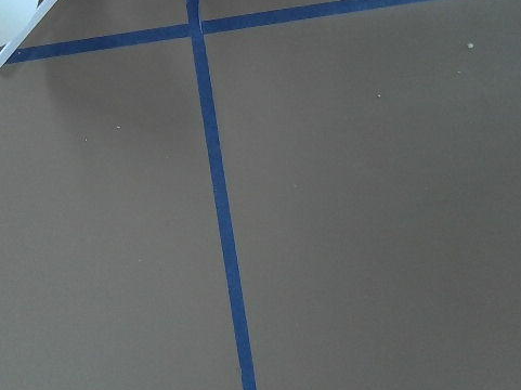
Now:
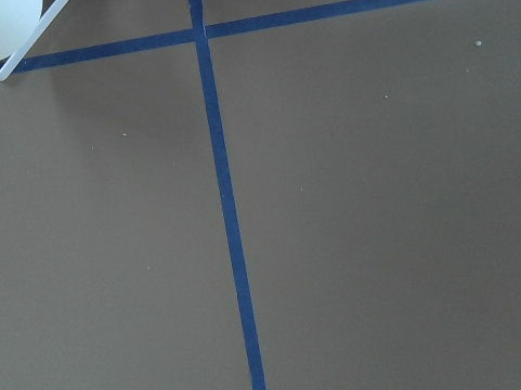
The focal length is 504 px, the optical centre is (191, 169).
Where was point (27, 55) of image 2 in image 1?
[21, 46]
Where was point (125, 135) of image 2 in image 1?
[118, 129]
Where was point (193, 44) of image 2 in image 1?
[189, 39]
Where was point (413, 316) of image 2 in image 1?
[400, 314]
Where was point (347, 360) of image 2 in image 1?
[334, 356]
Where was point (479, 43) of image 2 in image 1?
[471, 46]
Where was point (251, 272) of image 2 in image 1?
[242, 268]
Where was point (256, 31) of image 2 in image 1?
[251, 28]
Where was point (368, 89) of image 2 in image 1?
[361, 88]
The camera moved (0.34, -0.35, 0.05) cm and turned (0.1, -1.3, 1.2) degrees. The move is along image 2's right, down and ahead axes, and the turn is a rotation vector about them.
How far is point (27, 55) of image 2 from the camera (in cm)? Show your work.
In image 1: (21, 46)
Lens distortion: small
With the camera's turn undone = (21, 46) rotated by (-0.1, 1.3, -1.2) degrees = (31, 51)
Shift in x = 31 - 27 = 4 px, too small to triangulate
Depth by eye: about 37.7 cm
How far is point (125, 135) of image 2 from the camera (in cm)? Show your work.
In image 1: (118, 129)
Lens distortion: small
With the camera's turn undone = (118, 129) rotated by (-0.1, 1.3, -1.2) degrees = (129, 131)
Shift in x = 129 - 125 = 4 px, too small to triangulate
Depth by eye: about 37.5 cm
